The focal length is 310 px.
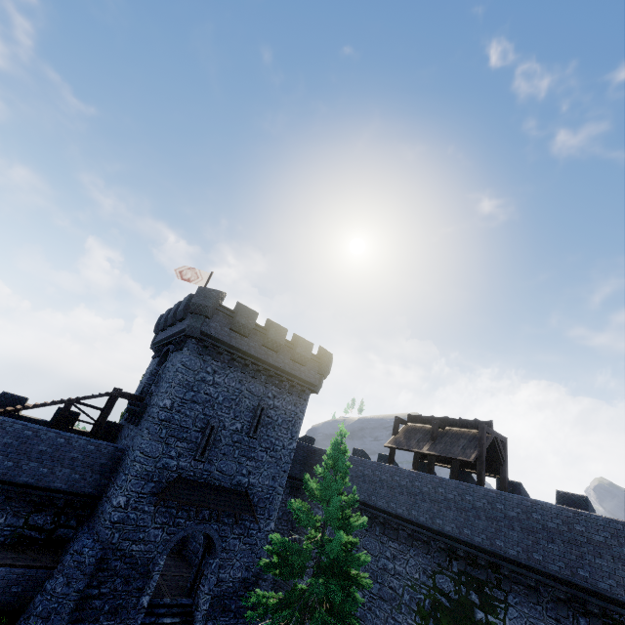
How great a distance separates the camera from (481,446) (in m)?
17.5

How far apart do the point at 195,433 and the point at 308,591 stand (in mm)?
9822

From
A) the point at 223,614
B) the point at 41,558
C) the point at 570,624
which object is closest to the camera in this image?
the point at 570,624

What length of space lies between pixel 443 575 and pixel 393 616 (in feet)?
12.5

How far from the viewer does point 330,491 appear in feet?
43.3

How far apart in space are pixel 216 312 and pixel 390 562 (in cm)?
1793

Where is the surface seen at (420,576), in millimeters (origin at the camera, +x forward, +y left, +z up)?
(16469, -5687, -13921)

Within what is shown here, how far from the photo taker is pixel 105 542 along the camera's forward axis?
1498 cm

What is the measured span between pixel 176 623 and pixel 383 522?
12132 mm

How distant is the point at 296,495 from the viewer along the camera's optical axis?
24.6 m

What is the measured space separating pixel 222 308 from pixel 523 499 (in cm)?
1889

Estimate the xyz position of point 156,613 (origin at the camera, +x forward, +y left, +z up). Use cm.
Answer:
(1588, 791, -1530)

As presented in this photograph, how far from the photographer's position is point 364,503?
20.4 metres

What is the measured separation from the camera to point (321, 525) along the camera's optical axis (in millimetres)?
13461

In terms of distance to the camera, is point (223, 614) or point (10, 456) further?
point (223, 614)

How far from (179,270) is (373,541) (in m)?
24.1

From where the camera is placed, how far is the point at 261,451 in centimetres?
2061

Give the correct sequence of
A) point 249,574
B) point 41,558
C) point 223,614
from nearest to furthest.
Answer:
point 41,558
point 223,614
point 249,574

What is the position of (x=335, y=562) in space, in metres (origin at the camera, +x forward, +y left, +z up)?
(12.52, -0.92, -10.00)

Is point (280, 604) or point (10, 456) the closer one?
point (280, 604)

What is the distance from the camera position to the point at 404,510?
1822cm

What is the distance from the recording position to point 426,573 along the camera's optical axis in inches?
643
